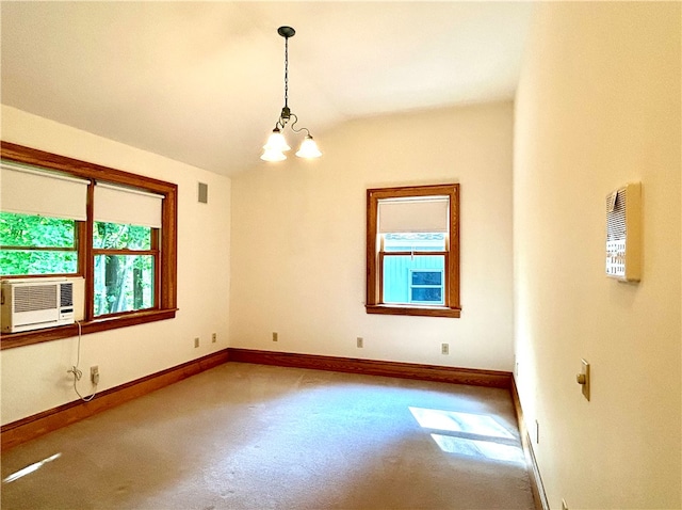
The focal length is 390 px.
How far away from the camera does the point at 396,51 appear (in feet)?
10.2

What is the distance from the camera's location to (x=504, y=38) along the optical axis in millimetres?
2955

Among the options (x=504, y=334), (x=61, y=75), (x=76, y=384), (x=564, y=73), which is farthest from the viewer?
(x=504, y=334)

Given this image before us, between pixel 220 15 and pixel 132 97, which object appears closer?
pixel 220 15

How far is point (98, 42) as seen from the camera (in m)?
2.54

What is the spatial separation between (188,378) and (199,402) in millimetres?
858

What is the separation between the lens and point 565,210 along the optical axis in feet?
5.23

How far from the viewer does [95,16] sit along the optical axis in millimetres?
2357

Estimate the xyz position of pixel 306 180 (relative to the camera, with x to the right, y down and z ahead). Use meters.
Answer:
(-0.44, -0.94, 4.97)

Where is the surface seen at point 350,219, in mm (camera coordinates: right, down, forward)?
(110, -434, 4781)

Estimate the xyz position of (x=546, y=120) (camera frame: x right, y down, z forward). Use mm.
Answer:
(1071, -704, 2053)

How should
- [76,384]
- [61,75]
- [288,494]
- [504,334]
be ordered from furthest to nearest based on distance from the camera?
[504,334]
[76,384]
[61,75]
[288,494]

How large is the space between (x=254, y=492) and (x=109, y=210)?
2805 mm

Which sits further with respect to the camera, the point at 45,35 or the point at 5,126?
the point at 5,126

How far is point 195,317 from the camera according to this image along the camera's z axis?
4723 millimetres

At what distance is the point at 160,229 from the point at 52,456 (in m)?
2.33

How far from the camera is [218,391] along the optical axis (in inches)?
161

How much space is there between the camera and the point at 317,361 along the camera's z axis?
4.89 meters

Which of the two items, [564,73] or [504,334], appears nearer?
[564,73]

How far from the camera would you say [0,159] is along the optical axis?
2.77 meters

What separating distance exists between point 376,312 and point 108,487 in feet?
9.93

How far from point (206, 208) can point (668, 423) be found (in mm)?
4845

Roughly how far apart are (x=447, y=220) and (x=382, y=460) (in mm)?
2680
